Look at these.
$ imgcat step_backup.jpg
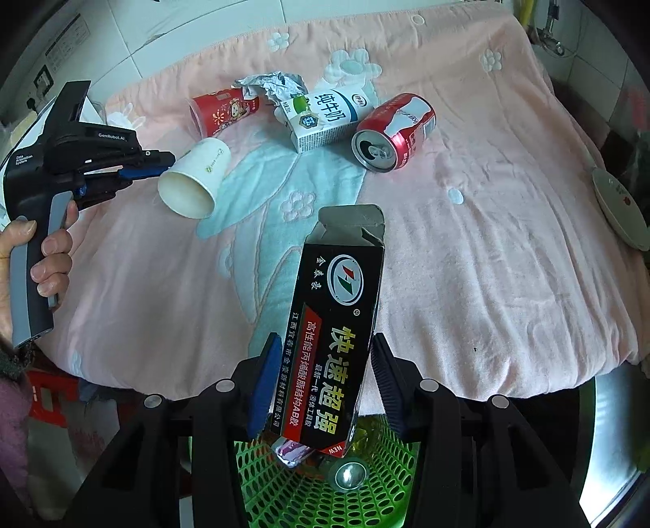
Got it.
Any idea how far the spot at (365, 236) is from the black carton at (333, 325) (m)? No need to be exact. 0.04 m
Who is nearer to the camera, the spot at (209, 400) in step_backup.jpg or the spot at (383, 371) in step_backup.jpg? the spot at (209, 400) in step_backup.jpg
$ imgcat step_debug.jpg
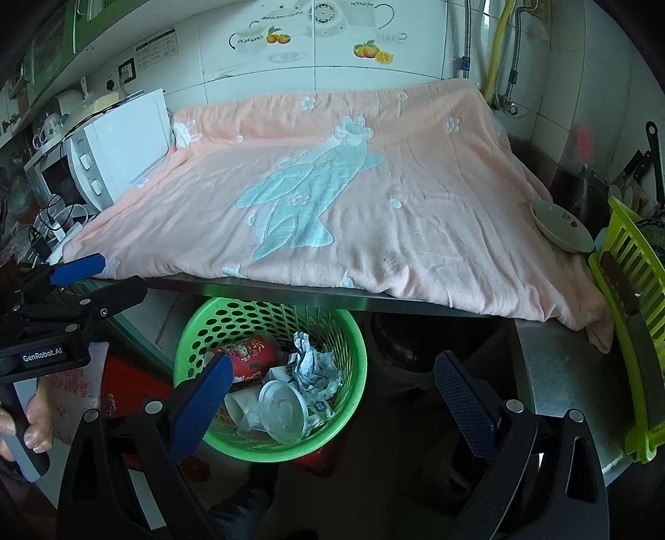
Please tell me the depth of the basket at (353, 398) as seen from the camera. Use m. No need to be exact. 0.28 m
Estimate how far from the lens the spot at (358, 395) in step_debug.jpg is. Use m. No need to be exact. 0.28 m
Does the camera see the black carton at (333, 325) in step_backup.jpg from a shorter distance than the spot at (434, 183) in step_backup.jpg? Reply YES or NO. YES
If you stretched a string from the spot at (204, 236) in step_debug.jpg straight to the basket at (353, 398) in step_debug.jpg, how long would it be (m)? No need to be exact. 0.32 m
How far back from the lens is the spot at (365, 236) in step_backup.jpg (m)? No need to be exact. 0.11 m
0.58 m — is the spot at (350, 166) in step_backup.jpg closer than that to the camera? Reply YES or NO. YES
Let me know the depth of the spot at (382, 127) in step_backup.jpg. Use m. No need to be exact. 0.21 m
